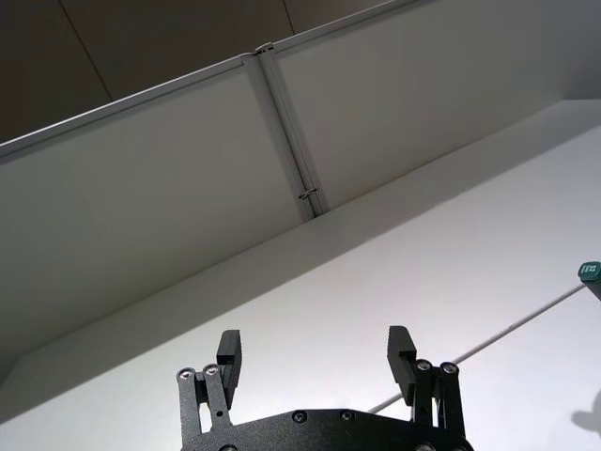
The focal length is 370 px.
### From where the camera stands, is pixel 353,307 or pixel 100,358 closer?
pixel 353,307

### How far back from the lens is pixel 263,172 (cm)? Leave out the unit.
69.6

### What distance separates pixel 209,165 from the camera (cm)? Leave out the unit.
65.6

### Which is nearer to us in this shot, pixel 512,210 or pixel 96,263?
pixel 512,210

### Kindly provide the distance between pixel 171,201 and pixel 263,172. Give it in cm. Leave out the unit.
17.5

### Is pixel 171,201 less than 30 cm away from where the picture was taken?
No

### need distance pixel 100,358 to pixel 96,263
Give it in cm. Leave out the unit.
17.4

